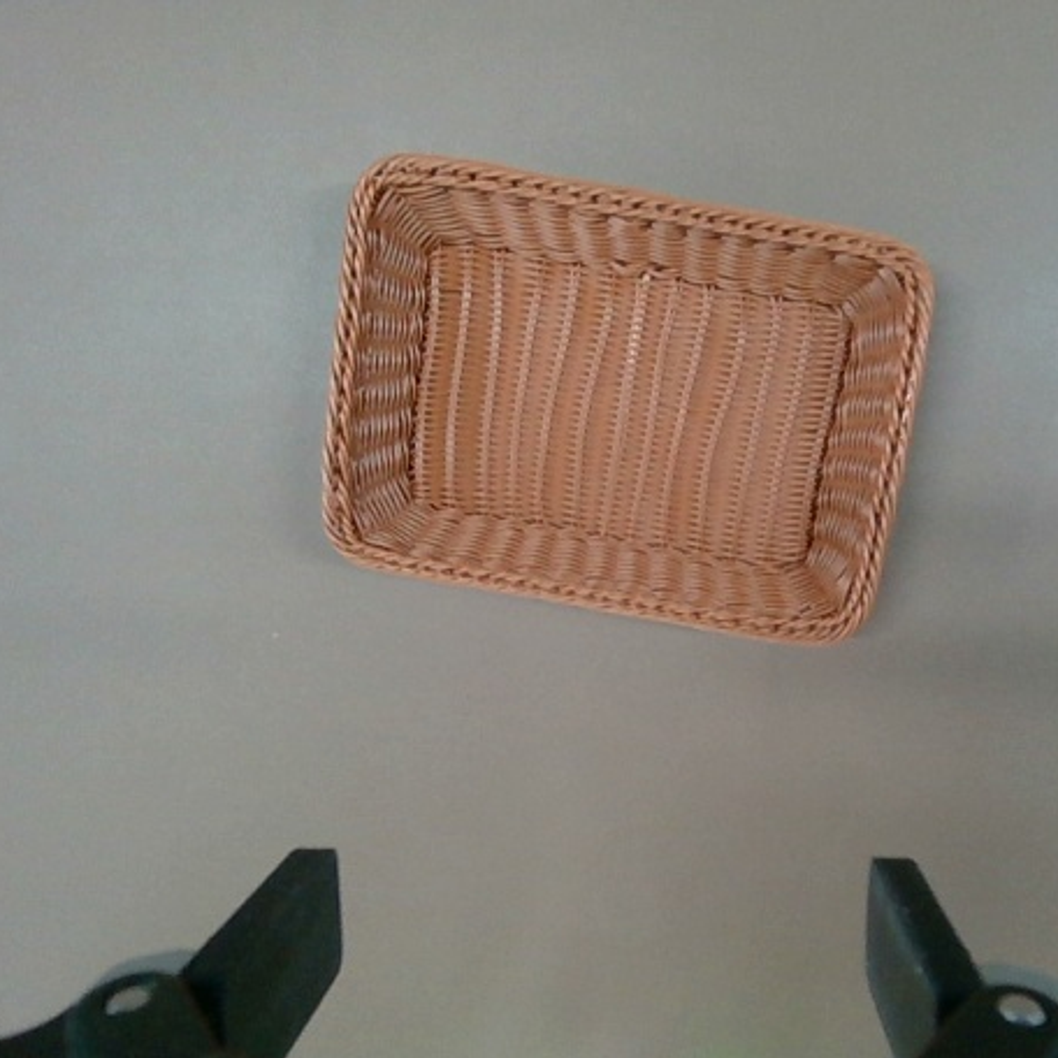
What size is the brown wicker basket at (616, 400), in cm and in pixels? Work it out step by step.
Actual size ≈ 34.3 cm
Edges: (336, 349), (903, 450)
Apparent size = √((903 - 336)² + (450 - 349)²) = 576 px
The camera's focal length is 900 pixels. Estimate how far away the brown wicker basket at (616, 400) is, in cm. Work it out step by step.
Distance from the camera = focal length × actual size / apparent size = 900 × 34.3 / 576 = 53.6 cm
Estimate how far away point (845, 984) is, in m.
0.666
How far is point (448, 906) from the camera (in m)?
0.662
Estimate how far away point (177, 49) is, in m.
0.559
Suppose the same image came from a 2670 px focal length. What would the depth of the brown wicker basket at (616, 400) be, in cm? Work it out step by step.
Distance from the camera = focal length × actual size / apparent size = 2670 × 34.3 / 576 = 159.0 cm
